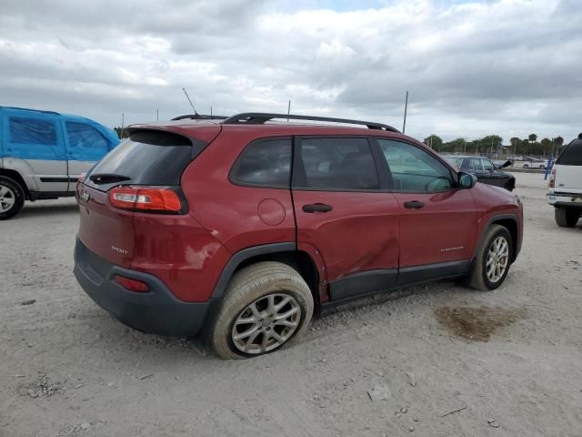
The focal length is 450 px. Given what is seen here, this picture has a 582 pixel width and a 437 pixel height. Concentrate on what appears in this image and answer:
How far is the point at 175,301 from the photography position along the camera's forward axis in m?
2.60

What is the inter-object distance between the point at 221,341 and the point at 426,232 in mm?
1935

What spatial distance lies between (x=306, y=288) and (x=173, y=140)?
4.24 feet

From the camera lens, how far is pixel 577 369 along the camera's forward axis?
298cm

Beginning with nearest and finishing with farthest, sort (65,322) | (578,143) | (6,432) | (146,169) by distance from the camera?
(6,432), (146,169), (65,322), (578,143)

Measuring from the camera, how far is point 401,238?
140 inches

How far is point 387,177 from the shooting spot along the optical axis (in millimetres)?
3539

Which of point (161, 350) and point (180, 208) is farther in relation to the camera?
point (161, 350)

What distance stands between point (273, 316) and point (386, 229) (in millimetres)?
1122

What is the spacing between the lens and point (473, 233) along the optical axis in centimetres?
415

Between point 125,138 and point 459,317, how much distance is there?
307 cm

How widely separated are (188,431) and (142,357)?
34.9 inches

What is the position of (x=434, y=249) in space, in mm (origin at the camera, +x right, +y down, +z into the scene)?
(1233, 270, 3854)

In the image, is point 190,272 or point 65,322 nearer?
point 190,272

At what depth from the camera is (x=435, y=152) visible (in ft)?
13.0

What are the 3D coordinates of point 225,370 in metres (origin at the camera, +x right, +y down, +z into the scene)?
(-0.42, 0.97, 2.87)

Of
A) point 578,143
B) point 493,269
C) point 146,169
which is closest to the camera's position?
point 146,169

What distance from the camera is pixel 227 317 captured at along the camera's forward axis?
109 inches

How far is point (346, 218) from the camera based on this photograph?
10.4ft

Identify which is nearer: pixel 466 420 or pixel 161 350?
pixel 466 420

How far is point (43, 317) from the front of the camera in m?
3.56

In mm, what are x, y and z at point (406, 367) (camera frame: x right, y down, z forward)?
(766, 983, 2957)

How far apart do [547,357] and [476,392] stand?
0.84m
